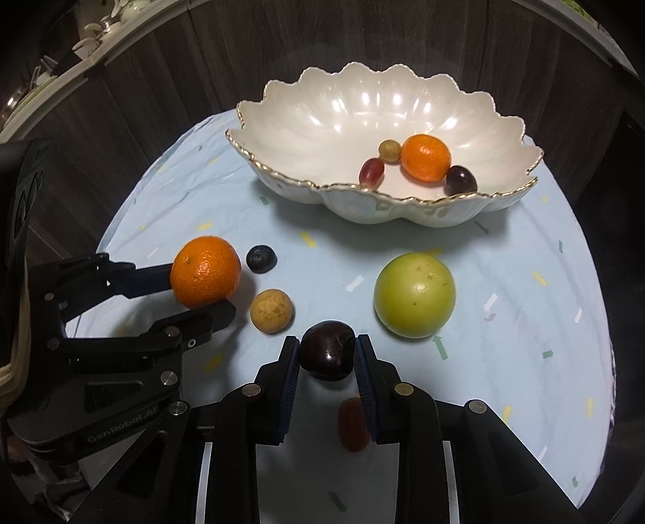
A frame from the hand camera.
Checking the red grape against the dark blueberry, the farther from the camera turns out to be the dark blueberry.
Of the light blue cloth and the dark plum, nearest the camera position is the dark plum.
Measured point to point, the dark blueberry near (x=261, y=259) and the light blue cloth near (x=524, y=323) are 196 mm apart.
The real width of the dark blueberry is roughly 22 mm.
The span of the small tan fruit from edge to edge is 28 mm.
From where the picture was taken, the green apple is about 116 mm away.
